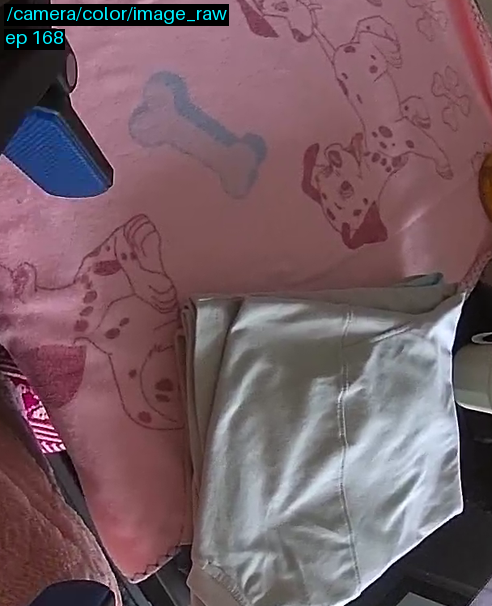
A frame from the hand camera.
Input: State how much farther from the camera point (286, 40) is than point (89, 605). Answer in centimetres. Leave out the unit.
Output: 33.2
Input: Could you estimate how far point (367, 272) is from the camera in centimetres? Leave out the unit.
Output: 48.6
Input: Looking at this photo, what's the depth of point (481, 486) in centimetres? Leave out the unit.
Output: 61.4
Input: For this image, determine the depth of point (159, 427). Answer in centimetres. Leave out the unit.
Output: 37.3
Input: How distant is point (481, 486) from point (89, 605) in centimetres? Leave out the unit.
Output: 59.8
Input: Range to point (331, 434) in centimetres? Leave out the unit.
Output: 39.4
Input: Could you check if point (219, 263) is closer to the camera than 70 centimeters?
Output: yes
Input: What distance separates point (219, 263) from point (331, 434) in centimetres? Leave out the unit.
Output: 13.6
